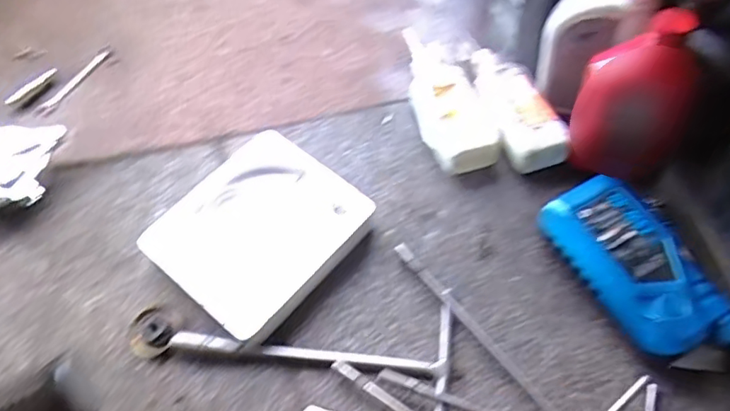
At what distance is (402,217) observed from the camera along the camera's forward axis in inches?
29.65

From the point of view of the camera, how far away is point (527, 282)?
68.5 centimetres

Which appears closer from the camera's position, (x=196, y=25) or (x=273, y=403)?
(x=273, y=403)

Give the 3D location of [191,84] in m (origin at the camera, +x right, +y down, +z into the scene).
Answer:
(-0.292, -0.204, 0.935)

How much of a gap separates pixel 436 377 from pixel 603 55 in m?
0.419

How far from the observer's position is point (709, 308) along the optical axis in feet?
1.960

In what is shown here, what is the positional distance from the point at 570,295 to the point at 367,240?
264mm

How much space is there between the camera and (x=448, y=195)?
76.0 cm

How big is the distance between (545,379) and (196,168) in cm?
55.0

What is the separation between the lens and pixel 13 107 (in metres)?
0.923

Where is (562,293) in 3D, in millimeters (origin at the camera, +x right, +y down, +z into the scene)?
(242, 108, 673)

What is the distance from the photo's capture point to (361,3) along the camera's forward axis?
3.233ft

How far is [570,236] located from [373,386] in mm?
292

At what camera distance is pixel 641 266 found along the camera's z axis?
2.059 ft

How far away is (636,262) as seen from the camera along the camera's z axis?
2.070 feet

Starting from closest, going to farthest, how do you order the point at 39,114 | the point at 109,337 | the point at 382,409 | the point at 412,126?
the point at 382,409
the point at 109,337
the point at 412,126
the point at 39,114

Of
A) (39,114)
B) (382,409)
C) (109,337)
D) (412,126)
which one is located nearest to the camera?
(382,409)

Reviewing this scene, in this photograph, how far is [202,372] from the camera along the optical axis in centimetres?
65.1

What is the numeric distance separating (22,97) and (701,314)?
1042 mm

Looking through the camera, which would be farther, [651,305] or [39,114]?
[39,114]

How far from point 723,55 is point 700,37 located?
0.032 m

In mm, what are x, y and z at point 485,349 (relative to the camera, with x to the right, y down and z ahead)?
(139, 165, 635)

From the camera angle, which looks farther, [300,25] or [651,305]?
[300,25]
